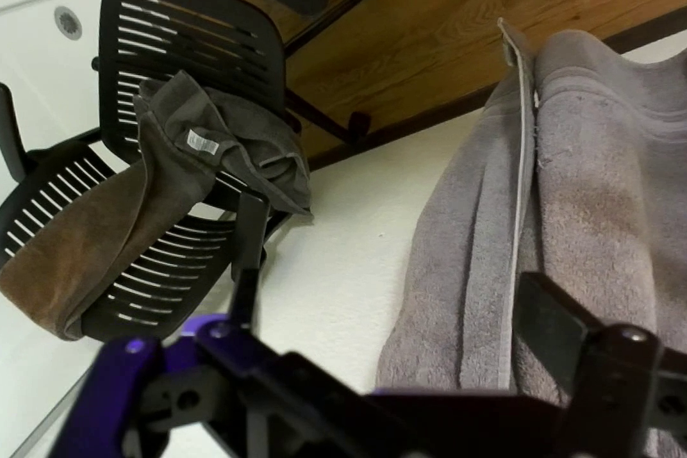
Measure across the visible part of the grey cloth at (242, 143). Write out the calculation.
True span ≈ 42.8 cm
Endpoints: (141, 84), (308, 181)
Apparent span = √((308 - 141)² + (181 - 84)²) = 193 px
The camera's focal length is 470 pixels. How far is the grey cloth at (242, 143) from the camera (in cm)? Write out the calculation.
Depth = focal length · true span / apparent span = 470 · 42.8 / 193 = 104.2 cm
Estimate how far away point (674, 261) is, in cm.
41.7
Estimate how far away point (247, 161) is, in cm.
97.9
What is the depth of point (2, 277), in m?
0.89
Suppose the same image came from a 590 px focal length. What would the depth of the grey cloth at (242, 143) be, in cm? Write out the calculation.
Depth = focal length · true span / apparent span = 590 · 42.8 / 193 = 130.8 cm
